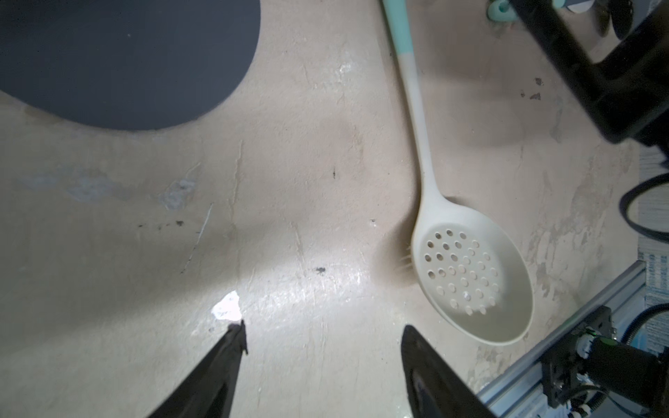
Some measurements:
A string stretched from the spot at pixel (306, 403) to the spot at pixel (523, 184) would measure 30.8 cm.
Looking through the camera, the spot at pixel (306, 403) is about 16.7 cm away.
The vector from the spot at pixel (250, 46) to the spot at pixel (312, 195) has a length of 9.1 cm.
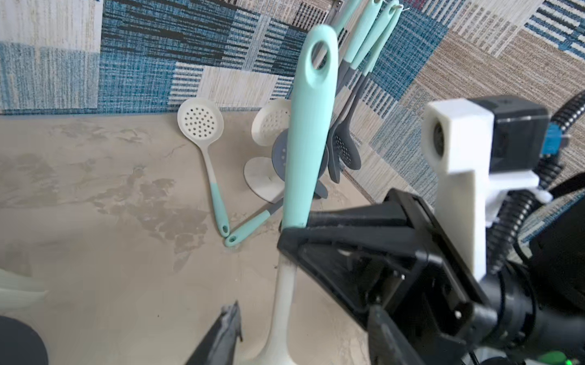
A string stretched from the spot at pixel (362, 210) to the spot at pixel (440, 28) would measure 62.8 cm.
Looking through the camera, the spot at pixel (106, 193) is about 43.1 cm away.
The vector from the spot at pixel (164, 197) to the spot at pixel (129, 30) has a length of 29.5 cm.
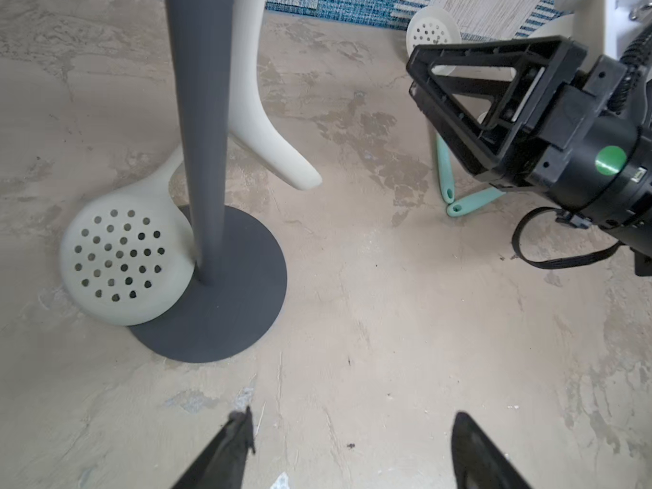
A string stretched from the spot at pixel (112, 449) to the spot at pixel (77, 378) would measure 5.4 cm.
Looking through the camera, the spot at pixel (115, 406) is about 24.9 cm away.
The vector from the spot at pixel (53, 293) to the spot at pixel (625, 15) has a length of 43.1 cm.
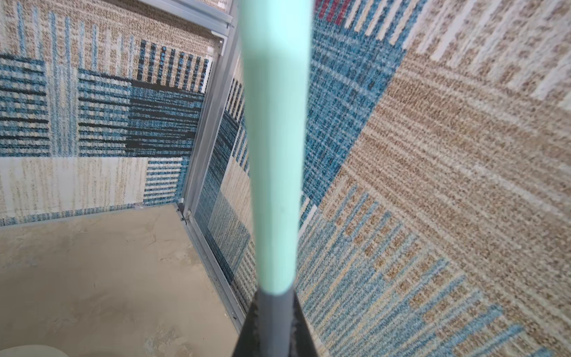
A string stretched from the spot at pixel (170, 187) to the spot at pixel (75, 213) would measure 17.8 cm.
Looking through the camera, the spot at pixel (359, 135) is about 26.3 cm away.
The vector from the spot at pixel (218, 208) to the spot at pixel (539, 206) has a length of 46.8 cm.
